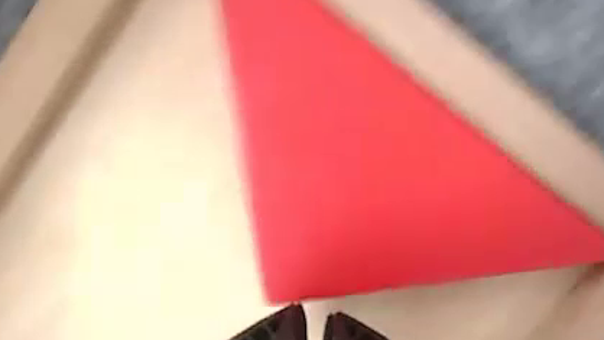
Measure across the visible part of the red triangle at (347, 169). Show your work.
Physical size ≈ 4.5 cm
Endpoints: (263, 273), (417, 84)
Size in pixels = √((417 − 263)² + (273 − 84)²) = 244 px
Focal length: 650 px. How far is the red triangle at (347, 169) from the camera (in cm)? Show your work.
Distance = focal length × physical size ÷ size in pixels = 650 × 4.5 ÷ 244 = 12.0 cm
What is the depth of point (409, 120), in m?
0.117
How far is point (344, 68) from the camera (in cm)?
11.5
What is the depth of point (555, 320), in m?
0.133
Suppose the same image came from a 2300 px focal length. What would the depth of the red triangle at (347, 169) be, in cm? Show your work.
Distance = focal length × physical size ÷ size in pixels = 2300 × 4.5 ÷ 244 = 42.4 cm
